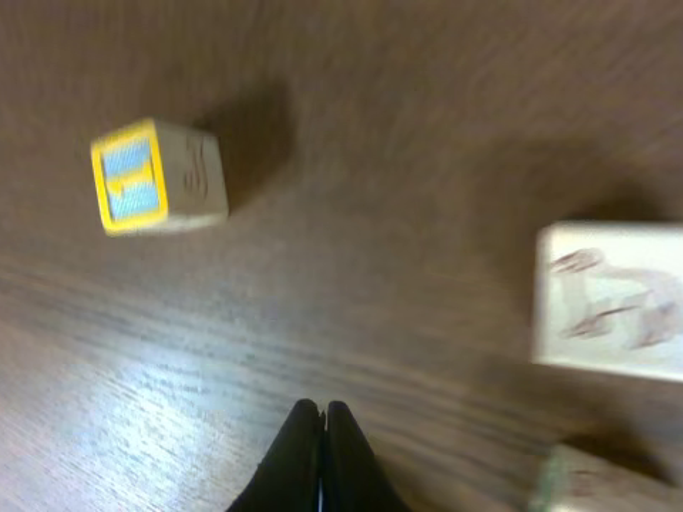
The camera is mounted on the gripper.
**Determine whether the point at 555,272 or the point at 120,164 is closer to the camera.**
The point at 555,272 is in front.

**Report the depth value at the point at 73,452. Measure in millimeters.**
The camera is 212 millimetres from the point at 73,452.

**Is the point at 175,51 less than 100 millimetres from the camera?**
Nope.

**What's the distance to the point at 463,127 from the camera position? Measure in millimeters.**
It's 133 millimetres away.

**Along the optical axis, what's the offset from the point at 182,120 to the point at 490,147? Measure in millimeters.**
Just about -42 millimetres.

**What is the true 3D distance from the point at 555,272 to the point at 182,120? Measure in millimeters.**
Roughly 140 millimetres.

